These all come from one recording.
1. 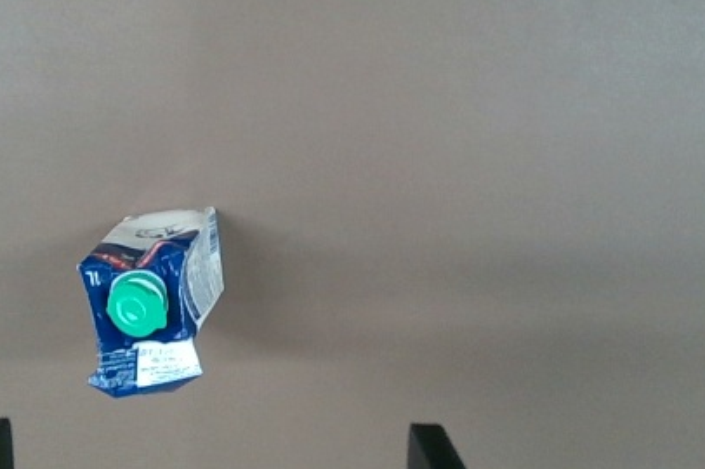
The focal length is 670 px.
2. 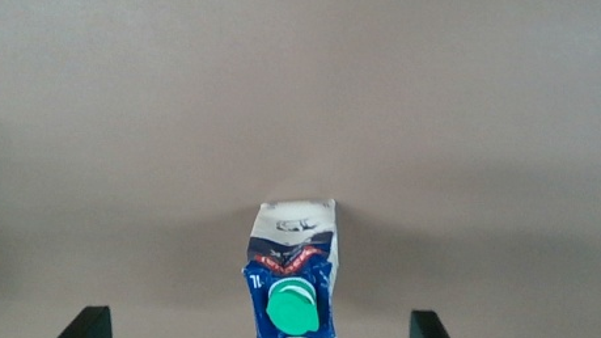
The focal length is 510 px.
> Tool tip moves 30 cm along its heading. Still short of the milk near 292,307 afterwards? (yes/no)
no
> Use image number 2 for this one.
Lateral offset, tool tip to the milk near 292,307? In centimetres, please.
0.8 cm to the right
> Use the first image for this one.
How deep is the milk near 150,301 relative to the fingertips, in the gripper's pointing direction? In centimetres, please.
20.2 cm
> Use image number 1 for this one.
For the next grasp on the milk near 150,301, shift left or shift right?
left
